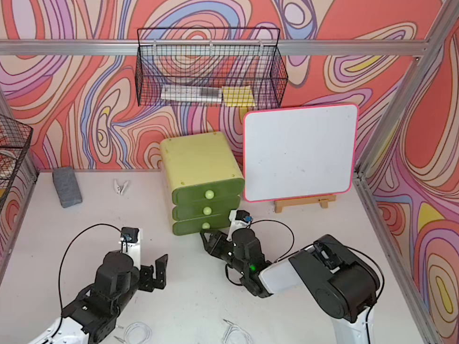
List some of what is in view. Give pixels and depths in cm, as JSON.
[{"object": "top green drawer", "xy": [212, 191], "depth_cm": 90.5}, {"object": "yellow green drawer cabinet", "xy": [202, 169], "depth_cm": 93.0}, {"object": "pink framed whiteboard", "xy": [297, 156], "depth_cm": 103.4}, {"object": "wooden easel stand", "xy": [324, 201], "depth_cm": 108.6}, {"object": "grey sponge block", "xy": [69, 193], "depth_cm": 114.1}, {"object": "white clip", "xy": [119, 189], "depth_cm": 114.3}]
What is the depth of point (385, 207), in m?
1.138
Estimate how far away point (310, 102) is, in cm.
105.5
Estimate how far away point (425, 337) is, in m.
0.886
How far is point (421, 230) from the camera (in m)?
0.967
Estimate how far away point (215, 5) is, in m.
0.858
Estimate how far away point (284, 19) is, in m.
0.884
